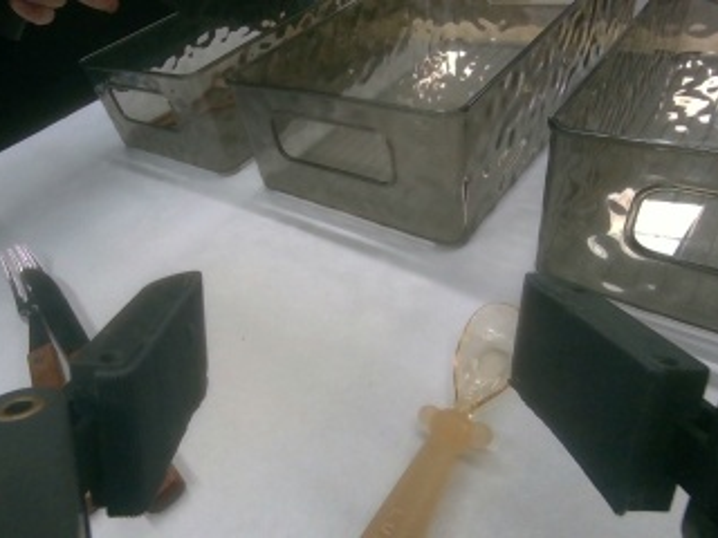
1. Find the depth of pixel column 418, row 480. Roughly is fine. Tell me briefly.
Close to 17 cm.
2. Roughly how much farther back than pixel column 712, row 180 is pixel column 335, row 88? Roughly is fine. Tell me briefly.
It's 20 cm farther away.
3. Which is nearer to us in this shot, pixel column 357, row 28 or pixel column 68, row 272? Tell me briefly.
Pixel column 68, row 272 is in front.
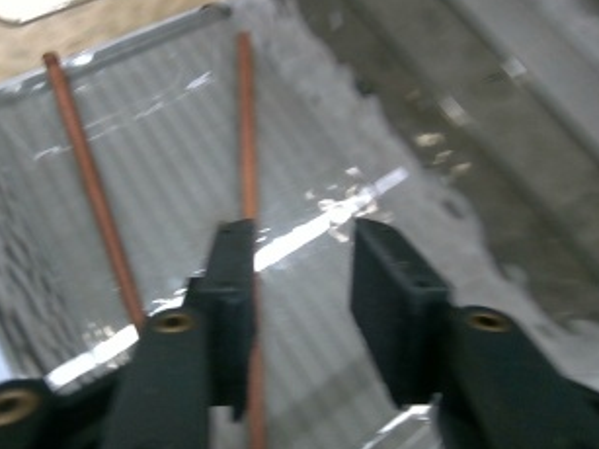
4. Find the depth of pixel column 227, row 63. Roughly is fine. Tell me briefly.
Close to 23 cm.
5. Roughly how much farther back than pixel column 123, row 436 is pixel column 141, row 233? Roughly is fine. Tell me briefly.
It's 14 cm farther away.
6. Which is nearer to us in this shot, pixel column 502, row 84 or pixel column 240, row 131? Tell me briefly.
Pixel column 502, row 84 is in front.
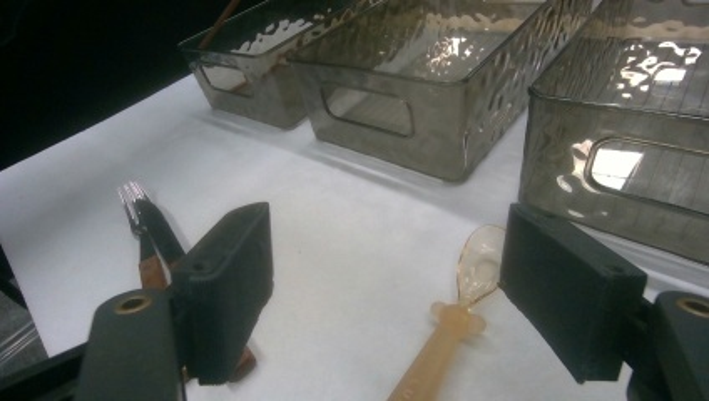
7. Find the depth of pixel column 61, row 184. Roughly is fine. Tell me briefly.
Close to 38 cm.
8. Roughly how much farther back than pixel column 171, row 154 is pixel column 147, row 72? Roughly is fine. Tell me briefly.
It's 18 cm farther away.
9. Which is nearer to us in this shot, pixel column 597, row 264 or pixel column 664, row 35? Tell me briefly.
Pixel column 597, row 264 is in front.
